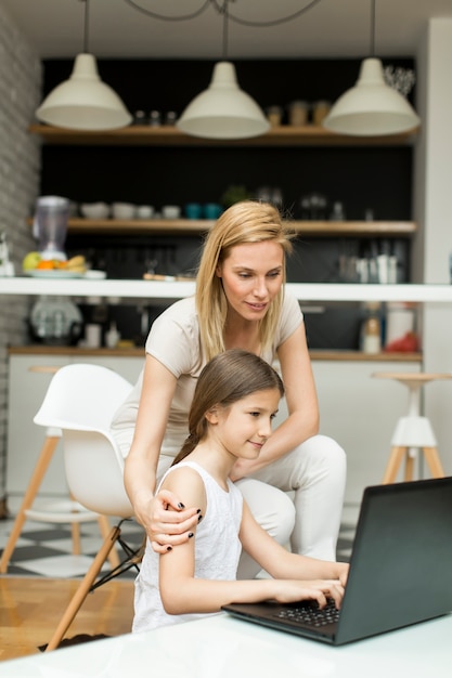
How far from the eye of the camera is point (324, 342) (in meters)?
5.94

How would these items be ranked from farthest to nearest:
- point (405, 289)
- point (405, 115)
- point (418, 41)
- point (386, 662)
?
point (418, 41) → point (405, 115) → point (405, 289) → point (386, 662)

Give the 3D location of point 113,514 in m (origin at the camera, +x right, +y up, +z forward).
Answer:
(-0.27, -0.42, 2.25)

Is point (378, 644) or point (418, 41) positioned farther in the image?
point (418, 41)

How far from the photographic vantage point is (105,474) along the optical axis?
217 cm

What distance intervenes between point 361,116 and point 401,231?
1080 millimetres

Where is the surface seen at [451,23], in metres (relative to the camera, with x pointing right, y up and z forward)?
(1.21, 1.70, 5.11)

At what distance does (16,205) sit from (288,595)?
452cm

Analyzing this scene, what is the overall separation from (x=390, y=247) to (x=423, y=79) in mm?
1055

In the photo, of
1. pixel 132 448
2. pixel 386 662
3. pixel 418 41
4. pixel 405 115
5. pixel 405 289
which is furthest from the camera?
pixel 418 41

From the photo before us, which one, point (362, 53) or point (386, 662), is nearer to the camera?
point (386, 662)

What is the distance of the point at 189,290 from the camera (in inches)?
114

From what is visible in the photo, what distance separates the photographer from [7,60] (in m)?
5.11

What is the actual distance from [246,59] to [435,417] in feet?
8.33

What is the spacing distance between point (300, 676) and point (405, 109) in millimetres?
3696

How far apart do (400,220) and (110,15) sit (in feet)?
7.03

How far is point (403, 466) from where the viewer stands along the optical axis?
195 inches

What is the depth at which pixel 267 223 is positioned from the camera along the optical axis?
191 cm

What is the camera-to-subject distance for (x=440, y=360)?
4.98 meters

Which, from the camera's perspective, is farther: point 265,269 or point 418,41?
point 418,41

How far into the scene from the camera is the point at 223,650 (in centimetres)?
101

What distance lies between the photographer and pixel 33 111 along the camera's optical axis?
5719 mm

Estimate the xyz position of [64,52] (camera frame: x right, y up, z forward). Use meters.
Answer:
(-0.99, 1.75, 5.79)
